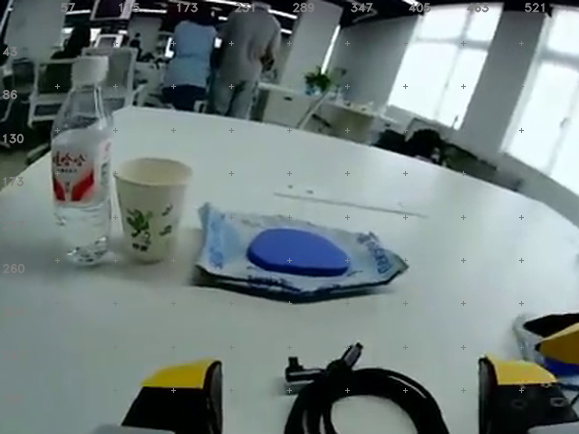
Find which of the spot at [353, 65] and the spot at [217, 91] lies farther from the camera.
spot at [353, 65]
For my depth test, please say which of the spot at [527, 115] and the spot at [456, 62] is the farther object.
spot at [456, 62]
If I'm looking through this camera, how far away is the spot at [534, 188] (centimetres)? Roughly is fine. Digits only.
202
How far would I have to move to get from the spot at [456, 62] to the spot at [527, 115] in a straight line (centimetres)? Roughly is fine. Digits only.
133
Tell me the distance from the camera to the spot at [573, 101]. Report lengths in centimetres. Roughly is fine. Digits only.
161
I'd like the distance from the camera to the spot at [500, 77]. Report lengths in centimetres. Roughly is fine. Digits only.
238
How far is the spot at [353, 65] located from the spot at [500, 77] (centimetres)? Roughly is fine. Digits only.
356
